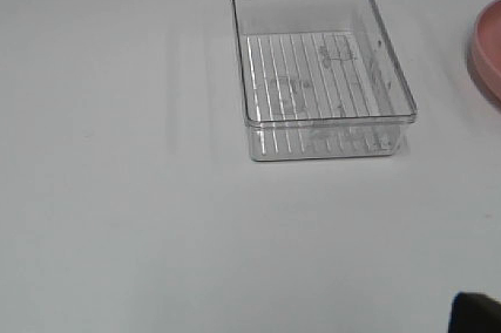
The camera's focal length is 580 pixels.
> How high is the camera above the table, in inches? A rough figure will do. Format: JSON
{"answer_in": 14}
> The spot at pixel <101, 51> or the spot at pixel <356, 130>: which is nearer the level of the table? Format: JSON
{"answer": "spot at pixel <101, 51>"}
